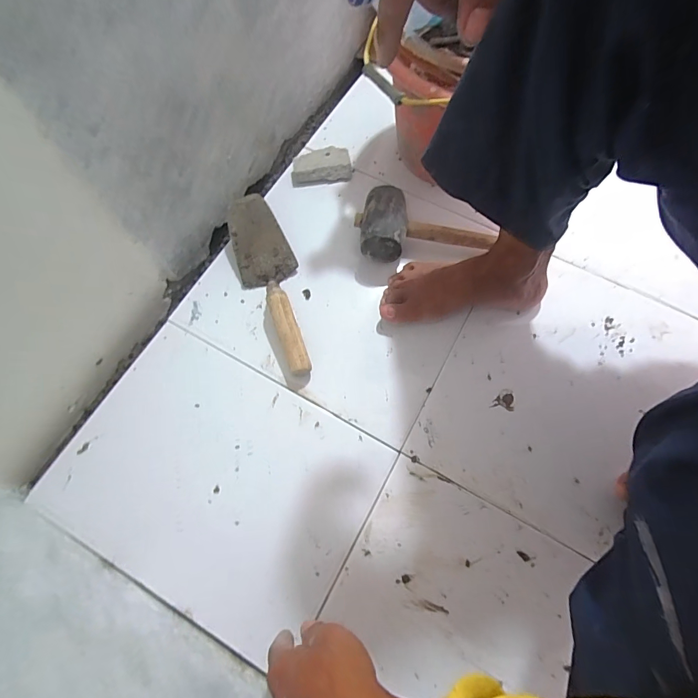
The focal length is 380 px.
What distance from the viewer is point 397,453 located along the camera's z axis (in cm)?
52.0

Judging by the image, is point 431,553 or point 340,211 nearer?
point 431,553

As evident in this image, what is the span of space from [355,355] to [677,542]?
15.77 inches

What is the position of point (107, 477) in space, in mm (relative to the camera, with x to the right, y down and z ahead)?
(-320, 170, 503)

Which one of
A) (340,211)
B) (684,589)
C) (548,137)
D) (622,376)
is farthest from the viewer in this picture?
(340,211)

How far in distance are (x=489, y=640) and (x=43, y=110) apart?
72.4 cm

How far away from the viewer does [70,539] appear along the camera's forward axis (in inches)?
18.86

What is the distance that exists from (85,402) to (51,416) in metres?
0.043

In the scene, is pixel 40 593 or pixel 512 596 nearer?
pixel 40 593

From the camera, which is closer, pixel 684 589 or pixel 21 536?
pixel 684 589

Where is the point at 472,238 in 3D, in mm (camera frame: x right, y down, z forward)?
(196, -174, 600)

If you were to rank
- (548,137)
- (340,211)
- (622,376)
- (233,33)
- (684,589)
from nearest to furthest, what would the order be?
(684,589) < (548,137) < (233,33) < (622,376) < (340,211)

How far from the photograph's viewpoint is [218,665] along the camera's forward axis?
40.8 cm

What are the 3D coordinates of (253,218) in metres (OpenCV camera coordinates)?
(-0.149, -0.204, 0.594)

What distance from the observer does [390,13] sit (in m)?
0.215

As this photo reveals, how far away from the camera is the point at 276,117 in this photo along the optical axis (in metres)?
0.661

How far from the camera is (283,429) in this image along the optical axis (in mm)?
532

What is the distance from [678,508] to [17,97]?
59.8cm

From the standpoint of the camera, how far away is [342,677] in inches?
10.28

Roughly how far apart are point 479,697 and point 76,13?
620 mm

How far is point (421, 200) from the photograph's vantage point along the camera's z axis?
0.678 metres

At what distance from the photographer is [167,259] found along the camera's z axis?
22.80 inches

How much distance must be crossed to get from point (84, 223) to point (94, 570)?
407mm
